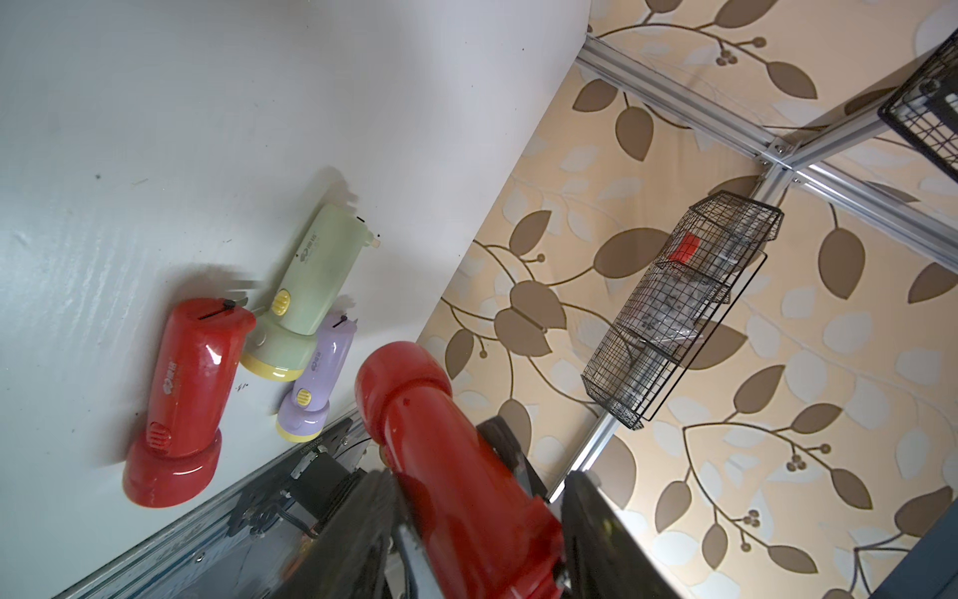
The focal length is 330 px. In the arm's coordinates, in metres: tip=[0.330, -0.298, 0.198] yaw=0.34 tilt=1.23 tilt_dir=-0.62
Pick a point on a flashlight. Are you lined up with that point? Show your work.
Flashlight: at (441, 455)
Where the gripper would land if it went straight down: (37, 178)
Gap right in the picture ≈ -0.004 m
Gap up in the picture ≈ -0.026 m
Picture right, in the arm's axes = (cos(yaw), sin(yaw)) = (cos(0.34), sin(0.34)) = (0.943, 0.333)
Picture up, in the arm's axes = (-sin(yaw), cos(yaw)) = (-0.333, 0.943)
Move = gap right · picture right + gap up · picture up = -0.004 · (0.943, 0.333) + (-0.026) · (-0.333, 0.943) = (0.005, -0.026) m
Goal = tip + move = (0.330, -0.298) + (0.005, -0.026) = (0.335, -0.324) m
Distance to move = √(0.005² + (-0.026)²) = 0.026 m
Lined up (within 0.02 m)? 0.026 ≥ 0.02, so no
